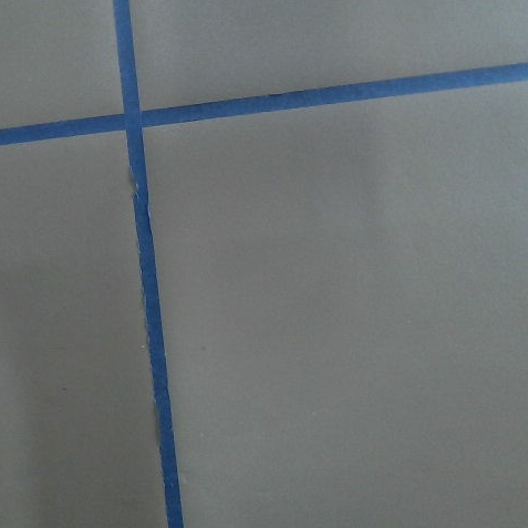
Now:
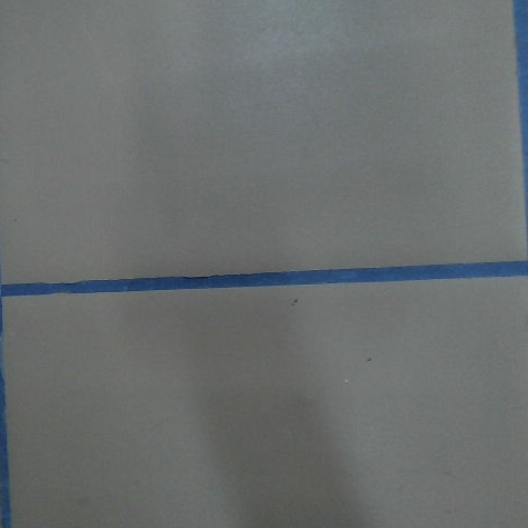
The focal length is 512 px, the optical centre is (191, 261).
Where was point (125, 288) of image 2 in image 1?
out of view
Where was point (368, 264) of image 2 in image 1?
out of view
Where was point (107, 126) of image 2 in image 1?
out of view
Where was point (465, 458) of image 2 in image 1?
[78, 329]
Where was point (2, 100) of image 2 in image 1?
out of view
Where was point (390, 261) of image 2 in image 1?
out of view
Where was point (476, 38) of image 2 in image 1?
out of view
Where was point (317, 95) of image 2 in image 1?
out of view
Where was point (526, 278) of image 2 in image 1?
[123, 132]
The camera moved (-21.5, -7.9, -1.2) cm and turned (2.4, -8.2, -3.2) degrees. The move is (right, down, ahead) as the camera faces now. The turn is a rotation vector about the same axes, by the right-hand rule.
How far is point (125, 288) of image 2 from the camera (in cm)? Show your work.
In image 1: out of view, so can't triangulate
Estimated depth ≈ 40.2 cm
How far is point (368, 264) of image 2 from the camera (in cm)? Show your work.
In image 1: out of view, so can't triangulate
Estimated depth ≈ 36.2 cm
